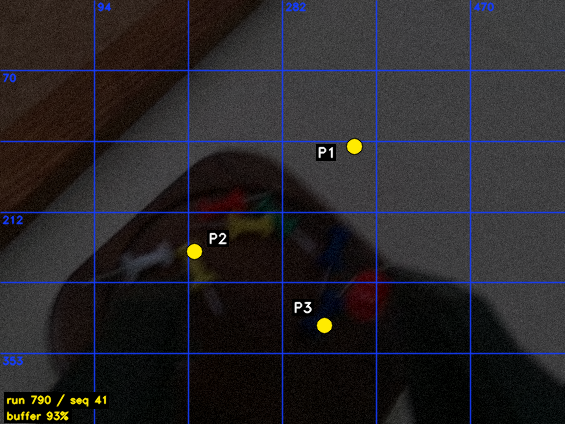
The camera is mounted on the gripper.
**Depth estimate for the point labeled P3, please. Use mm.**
158 mm

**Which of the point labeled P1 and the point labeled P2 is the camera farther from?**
the point labeled P1

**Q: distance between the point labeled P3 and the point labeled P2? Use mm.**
47 mm

